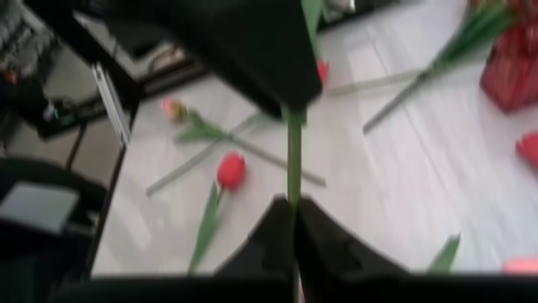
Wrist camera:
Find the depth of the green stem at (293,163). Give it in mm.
The green stem at (293,163) sits about 98 millimetres away.

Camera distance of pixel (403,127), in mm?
It's 358 millimetres away.

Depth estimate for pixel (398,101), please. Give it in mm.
Around 379 millimetres.

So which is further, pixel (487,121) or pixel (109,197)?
Pixel (109,197) is the farther one.

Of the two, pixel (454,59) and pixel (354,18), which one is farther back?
I'd go with pixel (354,18).

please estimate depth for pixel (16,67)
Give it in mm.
The camera is 3421 millimetres from pixel (16,67).

